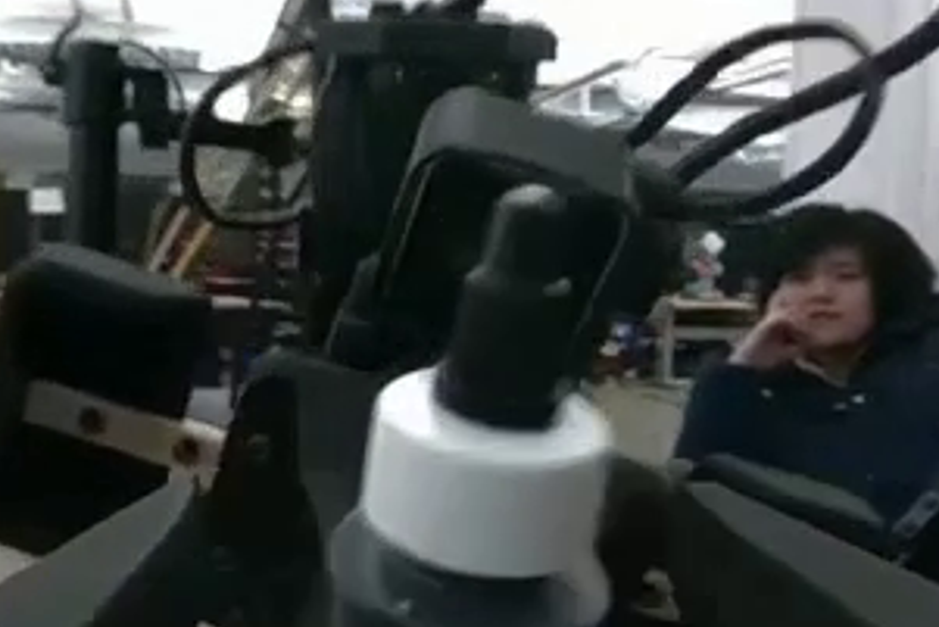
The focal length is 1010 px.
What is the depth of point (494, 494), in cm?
10.7
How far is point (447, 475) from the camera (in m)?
0.11
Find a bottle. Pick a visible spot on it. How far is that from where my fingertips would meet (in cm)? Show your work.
Where the fingertips would meet: pixel (446, 520), depth ≈ 11.0 cm
Bottle: pixel (463, 569), depth ≈ 11.0 cm
Forward = object depth - fingertip depth = 11.0 - 11.0 = 0.0 cm
Right of the fingertips ≈ 0.2 cm
Down from the fingertips ≈ 0.6 cm
Distance = √(forward² + right² + down²) = √(0.0² + 0.2² + 0.6²) = 0.6 cm
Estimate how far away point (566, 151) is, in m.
0.20
